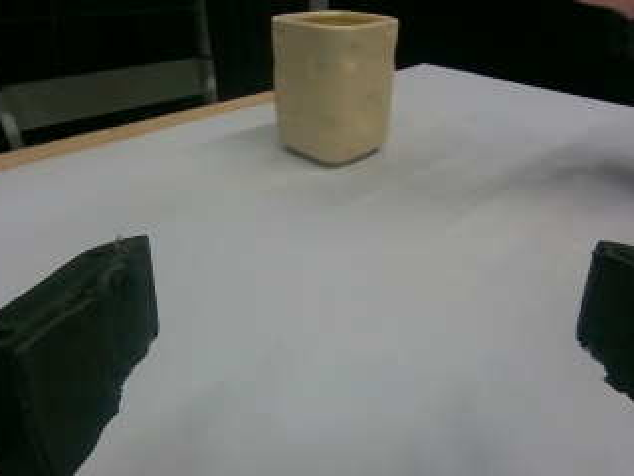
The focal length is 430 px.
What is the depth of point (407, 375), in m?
0.189
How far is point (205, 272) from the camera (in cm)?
24.7
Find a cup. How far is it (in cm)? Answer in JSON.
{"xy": [333, 44], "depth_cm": 30.9}
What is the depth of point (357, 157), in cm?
38.7
